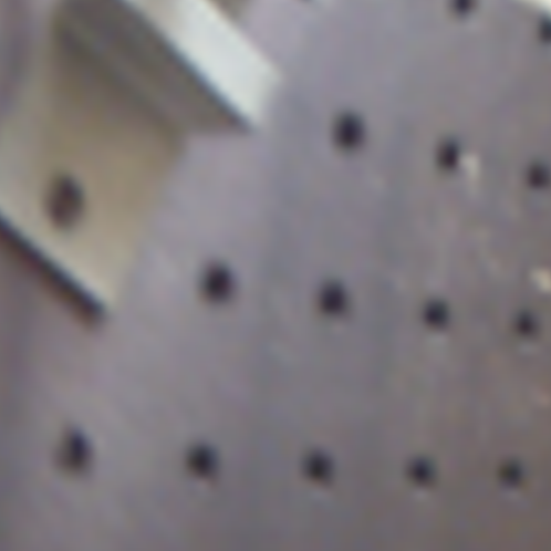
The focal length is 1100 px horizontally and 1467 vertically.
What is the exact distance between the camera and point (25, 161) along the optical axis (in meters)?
0.175

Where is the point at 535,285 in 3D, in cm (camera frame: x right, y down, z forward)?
(5.6, 0.2, 23.3)

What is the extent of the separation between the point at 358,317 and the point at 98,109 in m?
0.061

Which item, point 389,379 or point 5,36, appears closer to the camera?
point 5,36

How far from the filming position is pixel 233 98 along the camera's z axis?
0.167 metres

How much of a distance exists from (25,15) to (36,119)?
13 mm

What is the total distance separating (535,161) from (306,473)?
2.82 inches

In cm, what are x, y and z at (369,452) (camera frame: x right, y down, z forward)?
(1.8, 2.6, 21.5)

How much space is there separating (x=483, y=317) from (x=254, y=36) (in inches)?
2.68

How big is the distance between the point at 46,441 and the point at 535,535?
113 millimetres

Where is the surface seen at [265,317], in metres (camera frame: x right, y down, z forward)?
(-0.002, 0.006, 0.202)

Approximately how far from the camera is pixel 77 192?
0.180 meters

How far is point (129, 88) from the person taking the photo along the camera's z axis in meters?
0.183

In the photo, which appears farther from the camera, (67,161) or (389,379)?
(389,379)

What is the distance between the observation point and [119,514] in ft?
0.625

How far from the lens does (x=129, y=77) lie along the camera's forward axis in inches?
7.09

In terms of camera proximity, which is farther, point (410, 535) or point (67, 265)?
point (410, 535)

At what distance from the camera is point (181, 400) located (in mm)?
195

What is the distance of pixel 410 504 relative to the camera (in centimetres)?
22.1

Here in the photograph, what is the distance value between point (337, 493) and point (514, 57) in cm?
7.8

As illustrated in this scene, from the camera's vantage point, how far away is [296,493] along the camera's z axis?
207 mm
